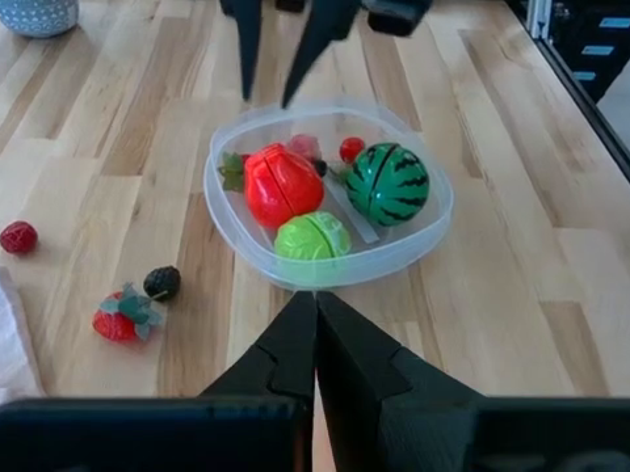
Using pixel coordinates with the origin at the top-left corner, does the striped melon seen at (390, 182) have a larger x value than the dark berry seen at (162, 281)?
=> yes
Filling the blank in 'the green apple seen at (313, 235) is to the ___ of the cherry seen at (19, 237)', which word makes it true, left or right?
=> right
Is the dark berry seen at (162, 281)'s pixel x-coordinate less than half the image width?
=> yes
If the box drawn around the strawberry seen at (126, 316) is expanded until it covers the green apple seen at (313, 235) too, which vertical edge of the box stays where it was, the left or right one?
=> left
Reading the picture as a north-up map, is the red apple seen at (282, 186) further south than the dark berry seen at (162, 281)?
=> no
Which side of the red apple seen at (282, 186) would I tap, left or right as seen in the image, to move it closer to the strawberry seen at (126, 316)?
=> right
